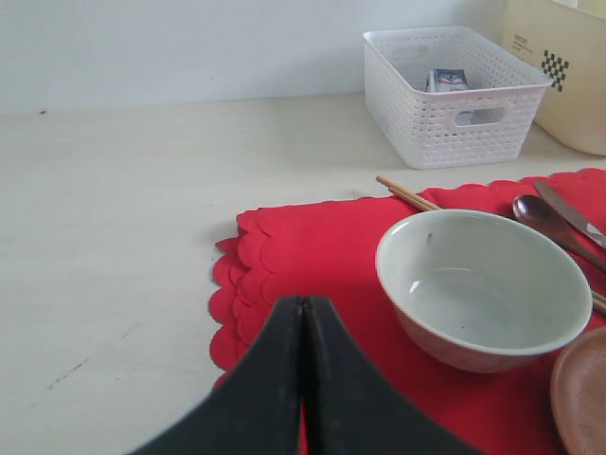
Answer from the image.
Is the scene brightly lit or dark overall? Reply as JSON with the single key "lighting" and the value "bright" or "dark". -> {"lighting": "bright"}
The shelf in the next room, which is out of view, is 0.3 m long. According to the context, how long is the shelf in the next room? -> 0.3 m
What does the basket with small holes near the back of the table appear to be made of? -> It appears to be made of white plastic.
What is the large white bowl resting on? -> A red scalloped-edge mat
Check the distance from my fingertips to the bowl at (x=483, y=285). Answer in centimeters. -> Approximately 27 cm.
